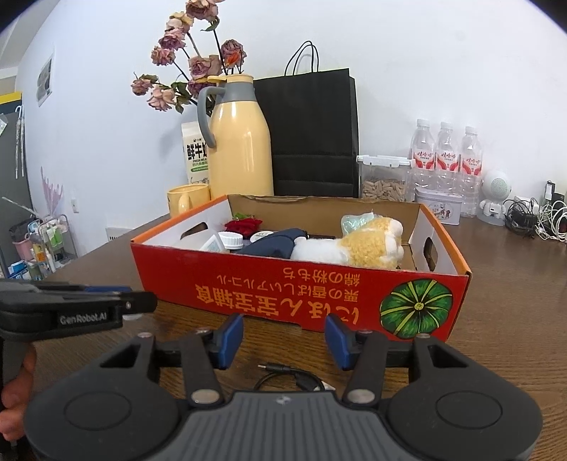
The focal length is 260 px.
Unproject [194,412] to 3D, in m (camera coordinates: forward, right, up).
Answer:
(0.045, -0.020, -0.039)

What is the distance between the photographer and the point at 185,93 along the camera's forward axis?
0.644 metres

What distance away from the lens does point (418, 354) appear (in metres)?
0.070

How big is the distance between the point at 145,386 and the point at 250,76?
0.579 m

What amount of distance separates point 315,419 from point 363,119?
69.3 centimetres

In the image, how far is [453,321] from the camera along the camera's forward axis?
17.5 centimetres

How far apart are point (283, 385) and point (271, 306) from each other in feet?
0.239

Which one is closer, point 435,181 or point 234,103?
point 234,103

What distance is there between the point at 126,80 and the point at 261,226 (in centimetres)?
99.2

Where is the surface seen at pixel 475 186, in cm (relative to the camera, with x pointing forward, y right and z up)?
(51.3, 46.3, 12.0)

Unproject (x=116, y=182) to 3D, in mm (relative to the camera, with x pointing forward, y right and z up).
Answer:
(1054, -777, 241)

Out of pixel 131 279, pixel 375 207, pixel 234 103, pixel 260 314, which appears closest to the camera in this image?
pixel 260 314

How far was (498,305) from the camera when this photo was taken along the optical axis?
0.223 m

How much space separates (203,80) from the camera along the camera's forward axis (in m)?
0.526

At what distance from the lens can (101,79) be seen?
90.7 centimetres

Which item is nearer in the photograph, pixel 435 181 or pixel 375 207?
pixel 375 207

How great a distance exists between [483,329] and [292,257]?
214 millimetres

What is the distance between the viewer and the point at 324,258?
24.9cm

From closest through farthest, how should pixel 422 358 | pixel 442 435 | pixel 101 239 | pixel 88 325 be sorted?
pixel 442 435 → pixel 422 358 → pixel 88 325 → pixel 101 239

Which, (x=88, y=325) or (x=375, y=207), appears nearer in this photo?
(x=88, y=325)

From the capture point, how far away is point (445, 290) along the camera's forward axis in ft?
0.552

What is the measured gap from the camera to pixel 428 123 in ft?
1.769

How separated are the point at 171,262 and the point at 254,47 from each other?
0.706 m
